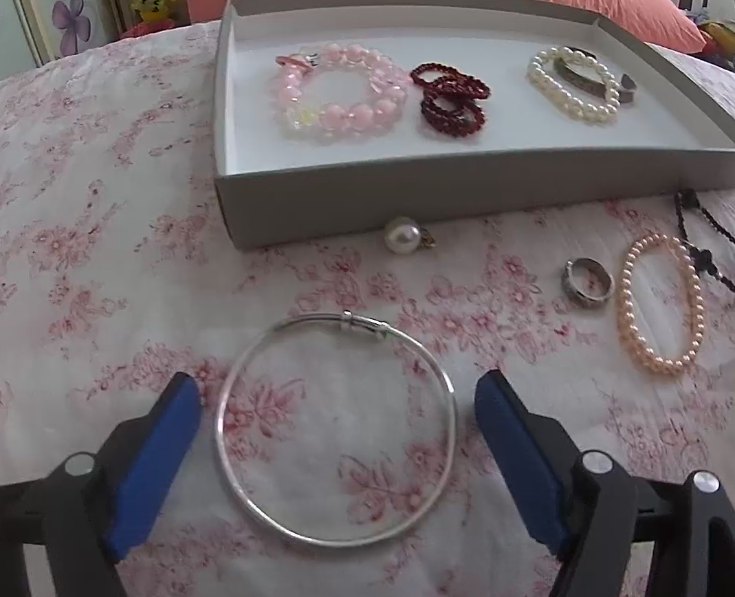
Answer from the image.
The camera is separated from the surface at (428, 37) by 26cm.
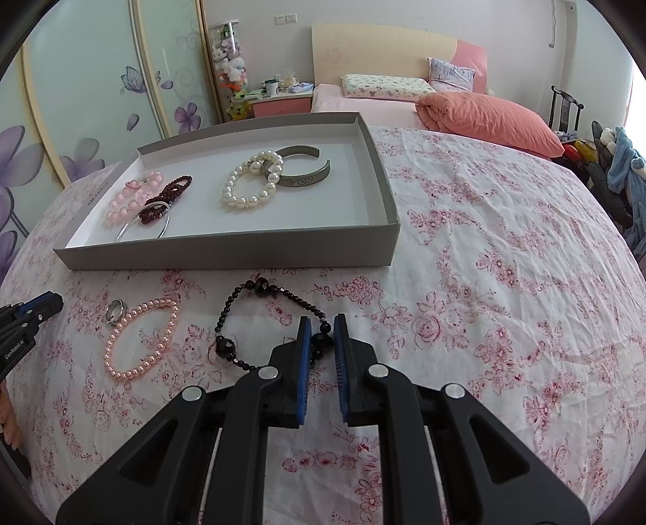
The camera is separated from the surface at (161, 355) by 12cm.
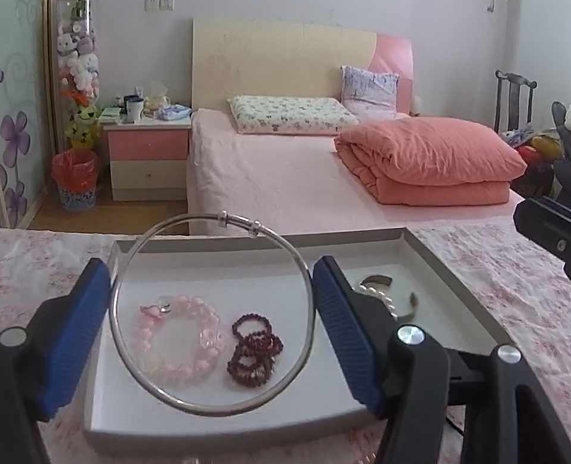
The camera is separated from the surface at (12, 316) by 25cm.
